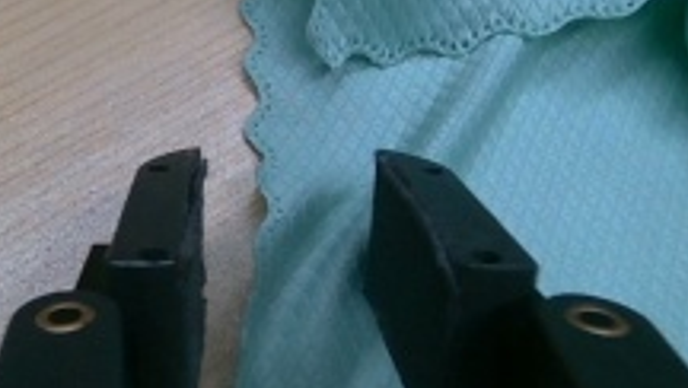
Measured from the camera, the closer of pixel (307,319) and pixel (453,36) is pixel (307,319).
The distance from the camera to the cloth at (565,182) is 13.1 centimetres.
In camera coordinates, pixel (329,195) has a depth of 10.2 centimetres.
